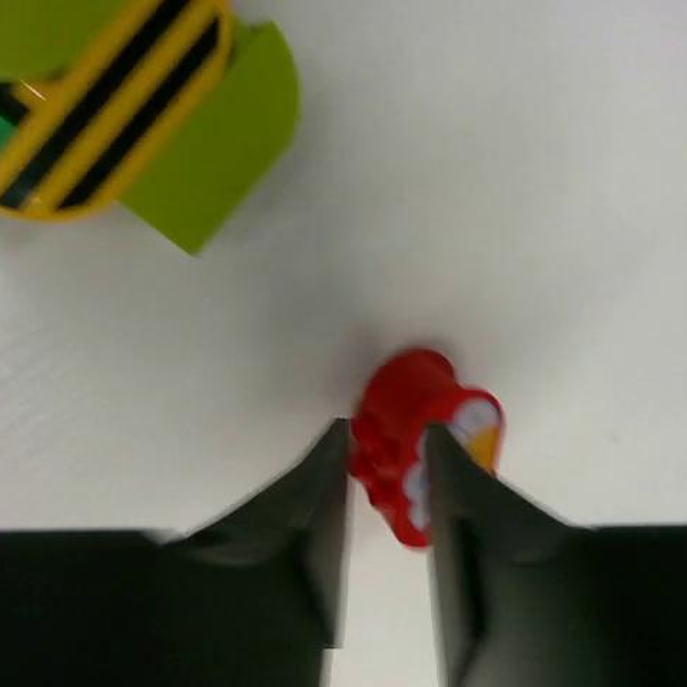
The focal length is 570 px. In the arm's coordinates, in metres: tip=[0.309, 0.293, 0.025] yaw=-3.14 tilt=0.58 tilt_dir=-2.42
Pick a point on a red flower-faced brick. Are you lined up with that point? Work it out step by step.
Red flower-faced brick: pixel (421, 394)
Where the gripper would land: (323, 359)
Offset right in the image ≈ 0.022 m
Offset up in the image ≈ -0.006 m
Image right, in the arm's axes = (cos(yaw), sin(yaw)) = (cos(-3.14), sin(-3.14)) = (-1.000, -0.002)
Image up, in the arm's axes = (-sin(yaw), cos(yaw)) = (0.002, -1.000)
Move = offset right * image right + offset up * image up = 0.022 * (-1.000, -0.002) + (-0.006) * (0.002, -1.000) = (-0.022, 0.006) m
Goal = tip + move = (0.309, 0.293) + (-0.022, 0.006) = (0.287, 0.299) m
Length of the move = sqrt((-0.022)^2 + 0.006^2) = 0.023 m
Lined up (within 0.02 m)? 0.023 >= 0.02, so no
